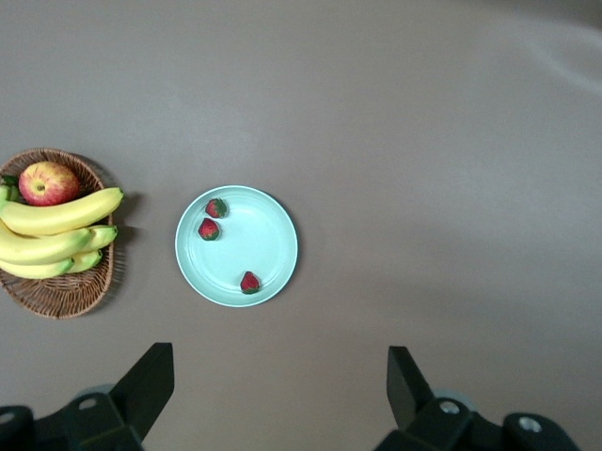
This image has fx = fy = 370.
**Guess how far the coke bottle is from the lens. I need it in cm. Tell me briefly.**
I can't tell, because I don't see any coke bottle.

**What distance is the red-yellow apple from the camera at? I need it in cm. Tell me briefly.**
Its depth is about 53.2 centimeters.

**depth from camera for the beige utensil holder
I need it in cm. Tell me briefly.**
I can't find the beige utensil holder in this picture.

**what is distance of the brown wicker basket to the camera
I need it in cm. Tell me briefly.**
It's about 61.9 centimeters away.

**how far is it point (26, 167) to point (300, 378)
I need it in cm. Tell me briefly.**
They're about 56.6 centimeters apart.

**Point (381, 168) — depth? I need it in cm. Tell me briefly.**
Point (381, 168) sits about 58.7 centimeters away.

